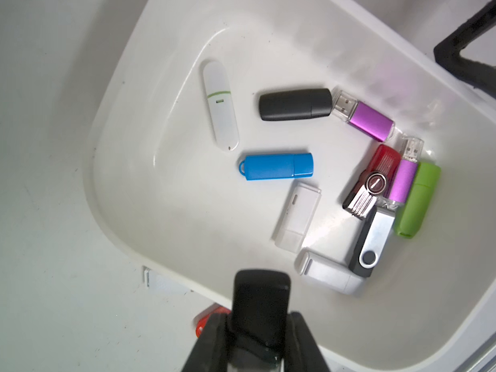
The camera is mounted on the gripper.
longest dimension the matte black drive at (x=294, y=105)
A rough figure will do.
5 cm
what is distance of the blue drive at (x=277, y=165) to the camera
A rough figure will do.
20 cm
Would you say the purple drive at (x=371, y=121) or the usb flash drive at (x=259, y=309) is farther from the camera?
The purple drive
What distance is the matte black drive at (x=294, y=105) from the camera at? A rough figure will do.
19 cm
